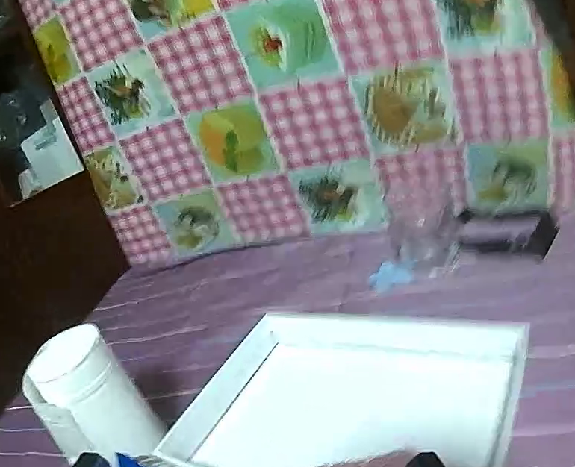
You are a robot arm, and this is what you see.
(1) The surface at <488, 169> — depth?
A. 14.5 in B. 23.0 in
Solution: B.
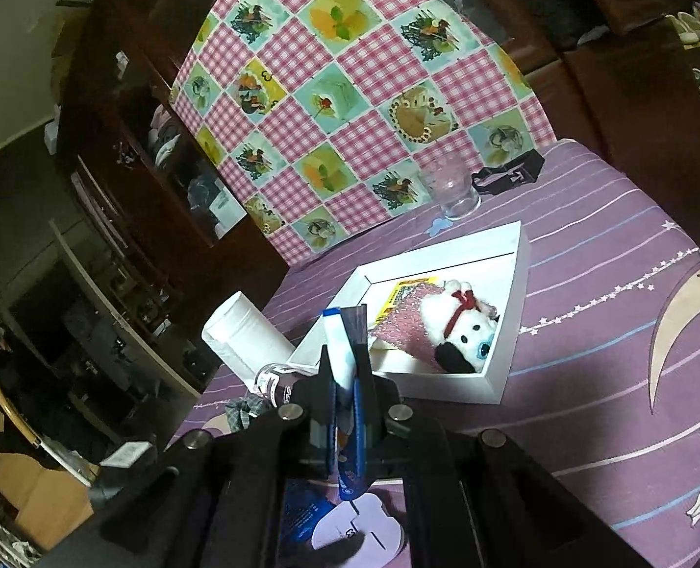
(2) The surface at <217, 141> — depth?
A. 25.8 in B. 16.7 in
Solution: A.
